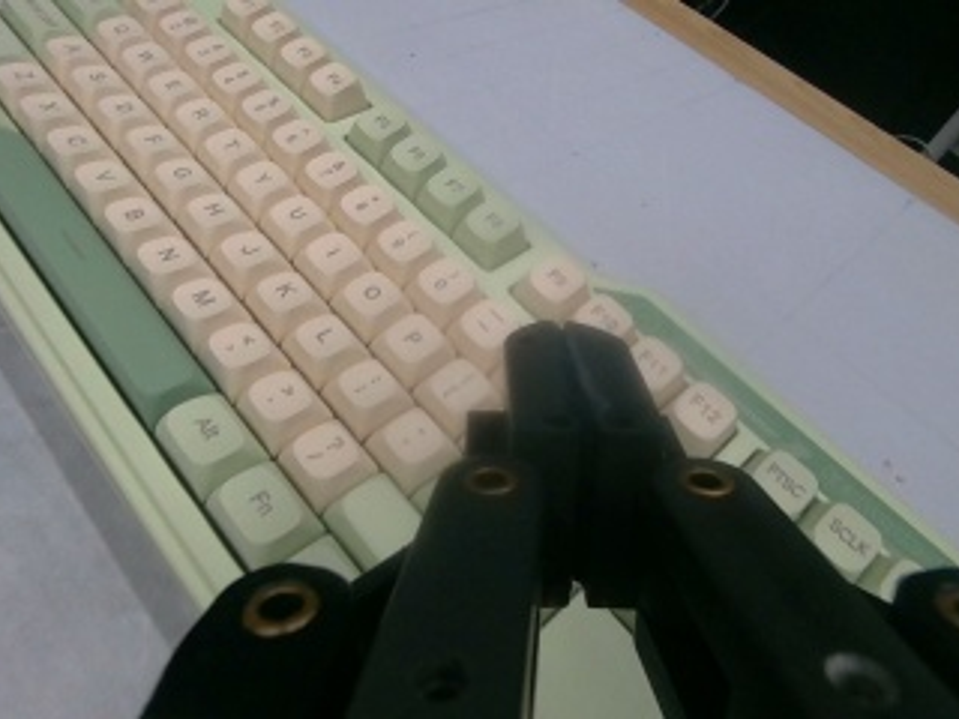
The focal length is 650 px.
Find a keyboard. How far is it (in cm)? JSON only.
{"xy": [265, 274], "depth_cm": 18.4}
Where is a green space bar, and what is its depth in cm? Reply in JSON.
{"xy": [151, 366], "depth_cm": 15.9}
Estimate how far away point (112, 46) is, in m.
0.229
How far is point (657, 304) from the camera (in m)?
0.207
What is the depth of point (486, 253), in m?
0.200
